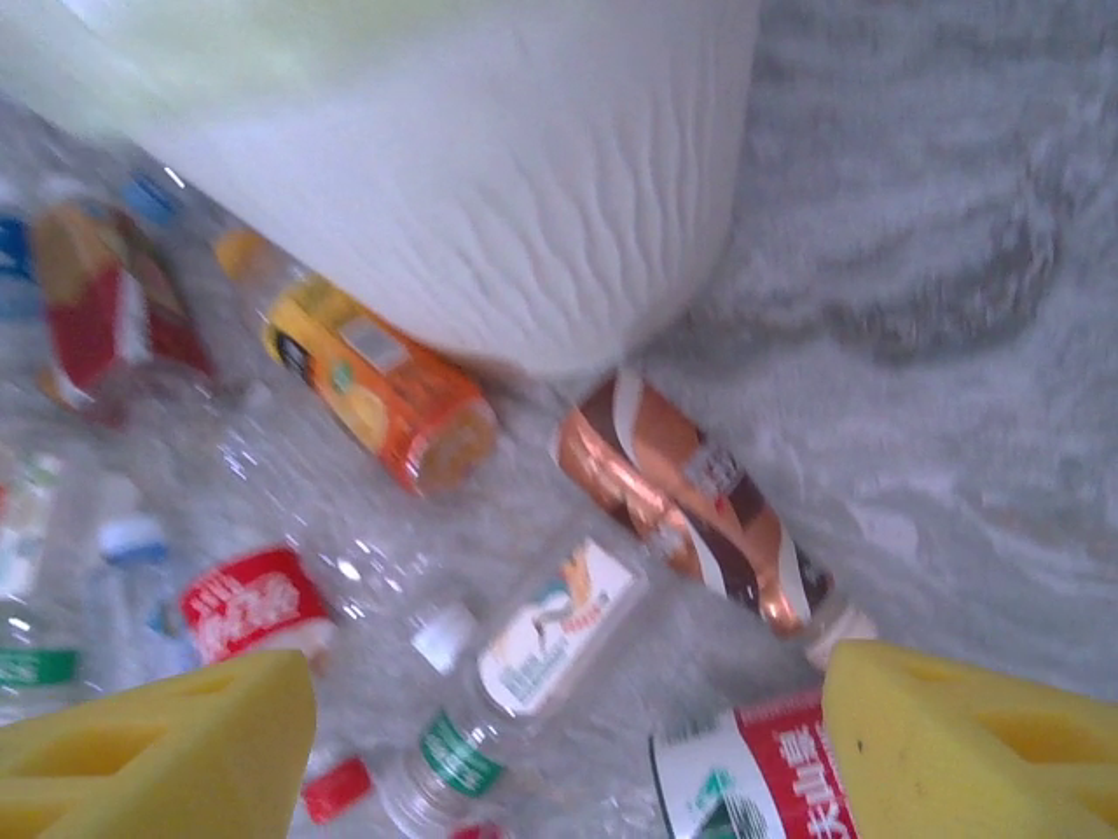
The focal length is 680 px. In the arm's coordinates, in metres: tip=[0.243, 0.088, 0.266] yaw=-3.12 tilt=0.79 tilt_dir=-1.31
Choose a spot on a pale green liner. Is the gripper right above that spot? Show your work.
Pale green liner: at (491, 175)
Going straight down, the gripper lands at: (691, 652)
Offset right in the image: about -0.032 m
Offset up in the image: about 0.130 m
Image right, in the arm's axes = (cos(yaw), sin(yaw)) = (cos(-3.12), sin(-3.12)) = (-1.000, -0.022)
Image up, in the arm's axes = (-sin(yaw), cos(yaw)) = (0.022, -1.000)
Move = offset right * image right + offset up * image up = -0.032 * (-1.000, -0.022) + 0.130 * (0.022, -1.000) = (0.035, -0.129) m
New position = tip + move = (0.243, 0.088) + (0.035, -0.129) = (0.278, -0.041) m
Length of the move = sqrt(0.035^2 + (-0.129)^2) = 0.134 m
Lined up (within 0.02 m)? 0.134 >= 0.02, so no
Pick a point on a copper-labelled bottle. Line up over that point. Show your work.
Copper-labelled bottle: at (690, 499)
Going straight down, the gripper lands at: (691, 652)
Offset right in the image: about 0.008 m
Offset up in the image: about 0.064 m
Image right, in the arm's axes = (cos(yaw), sin(yaw)) = (cos(-3.12), sin(-3.12)) = (-1.000, -0.022)
Image up, in the arm's axes = (-sin(yaw), cos(yaw)) = (0.022, -1.000)
Move = offset right * image right + offset up * image up = 0.008 * (-1.000, -0.022) + 0.064 * (0.022, -1.000) = (-0.007, -0.064) m
New position = tip + move = (0.243, 0.088) + (-0.007, -0.064) = (0.236, 0.024) m
Length of the move = sqrt((-0.007)^2 + (-0.064)^2) = 0.064 m
Lined up already (within 0.02 m)? 0.064 >= 0.02, so no
